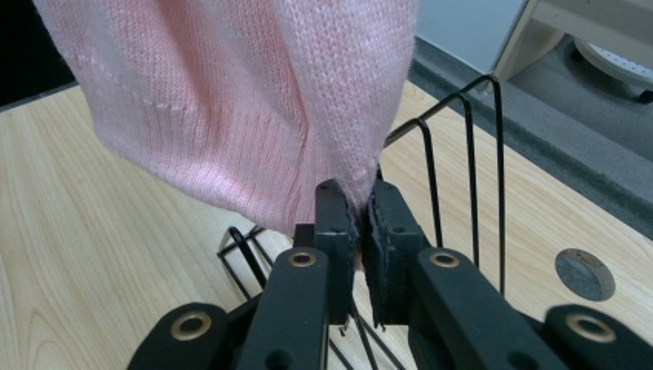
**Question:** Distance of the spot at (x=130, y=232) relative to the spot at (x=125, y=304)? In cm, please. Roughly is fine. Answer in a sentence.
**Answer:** The Euclidean distance from the spot at (x=125, y=304) to the spot at (x=130, y=232) measures 7 centimeters.

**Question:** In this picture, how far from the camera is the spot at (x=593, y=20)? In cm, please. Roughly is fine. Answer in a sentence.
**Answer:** Looking through the camera, the spot at (x=593, y=20) is about 102 centimeters away.

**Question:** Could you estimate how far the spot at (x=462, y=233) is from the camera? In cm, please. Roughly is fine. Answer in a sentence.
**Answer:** The camera is separated from the spot at (x=462, y=233) by 32 centimeters.

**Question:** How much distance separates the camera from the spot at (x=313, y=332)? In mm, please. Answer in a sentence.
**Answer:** Relative to the camera, the spot at (x=313, y=332) sits at a depth of 53 millimeters.

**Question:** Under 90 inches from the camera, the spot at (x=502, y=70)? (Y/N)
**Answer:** Y

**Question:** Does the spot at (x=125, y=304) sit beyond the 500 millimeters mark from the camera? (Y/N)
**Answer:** N

